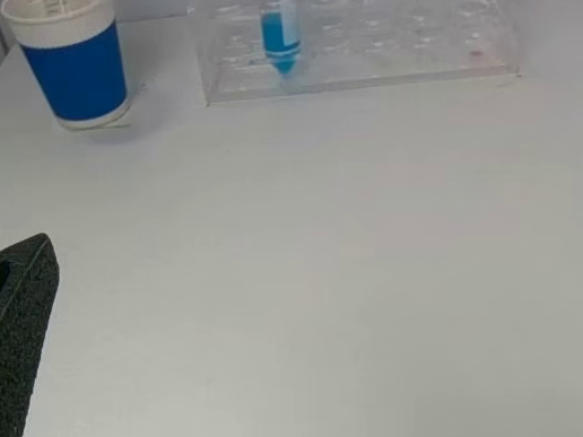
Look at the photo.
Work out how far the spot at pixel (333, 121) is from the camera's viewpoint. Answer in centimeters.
approximately 52.3 cm
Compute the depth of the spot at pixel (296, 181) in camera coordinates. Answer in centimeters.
approximately 47.1 cm
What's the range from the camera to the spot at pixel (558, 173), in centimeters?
approximately 44.7 cm
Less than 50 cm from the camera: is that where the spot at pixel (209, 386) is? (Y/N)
Y
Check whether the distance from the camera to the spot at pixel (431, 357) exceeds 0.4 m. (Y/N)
N
